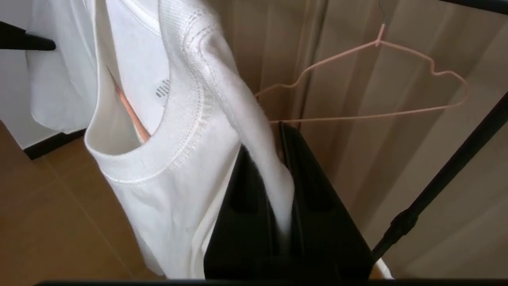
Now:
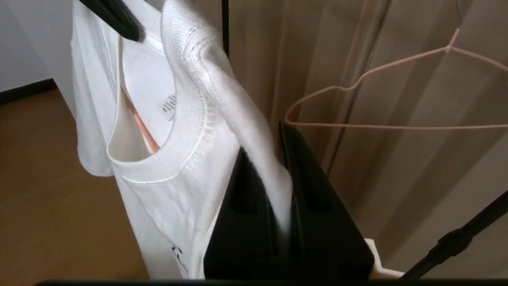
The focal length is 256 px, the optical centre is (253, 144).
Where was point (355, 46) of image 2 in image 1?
[303, 43]
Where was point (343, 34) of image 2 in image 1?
[290, 32]
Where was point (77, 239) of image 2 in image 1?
[28, 272]
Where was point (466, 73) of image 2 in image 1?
[401, 63]
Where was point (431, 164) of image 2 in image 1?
[381, 148]
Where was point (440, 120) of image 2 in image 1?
[384, 107]
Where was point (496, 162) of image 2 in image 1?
[433, 141]
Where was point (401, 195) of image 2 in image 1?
[358, 181]
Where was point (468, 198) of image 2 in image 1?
[415, 176]
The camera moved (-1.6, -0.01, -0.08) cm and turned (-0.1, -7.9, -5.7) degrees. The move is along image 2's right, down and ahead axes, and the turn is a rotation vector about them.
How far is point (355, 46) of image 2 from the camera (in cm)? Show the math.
In image 1: (303, 43)
Lens distortion: small
Corrected for the turn = (303, 43) rotated by (0.1, 7.9, 5.7) degrees = (351, 46)
Parallax in x = 351 - 355 = -4 px, too small to triangulate
Estimated depth ≈ 83.8 cm
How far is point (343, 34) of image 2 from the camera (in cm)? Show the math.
In image 1: (290, 32)
Lens distortion: small
Corrected for the turn = (290, 32) rotated by (0.1, 7.9, 5.7) degrees = (339, 34)
Parallax in x = 339 - 343 = -4 px, too small to triangulate
Estimated depth ≈ 85.8 cm
